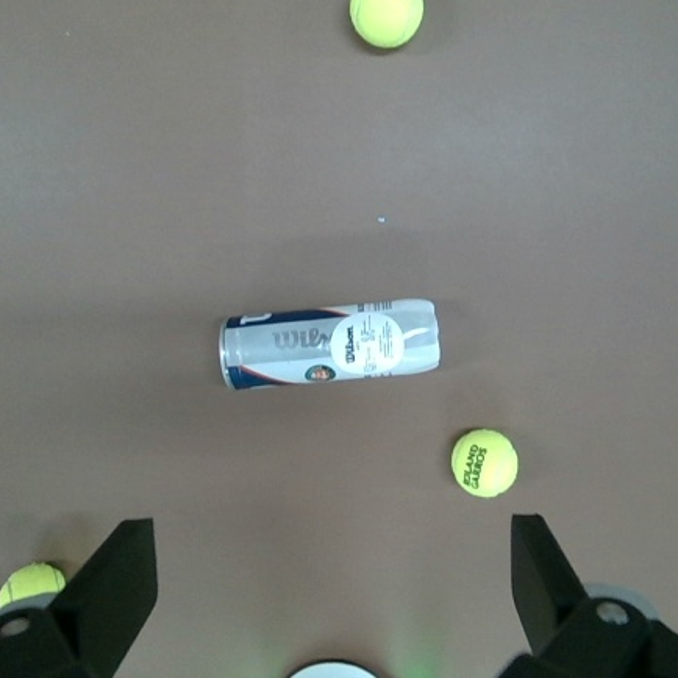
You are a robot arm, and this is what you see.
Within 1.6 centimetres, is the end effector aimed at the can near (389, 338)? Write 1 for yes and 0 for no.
0
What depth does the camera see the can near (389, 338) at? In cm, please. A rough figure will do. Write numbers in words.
fifty-eight centimetres
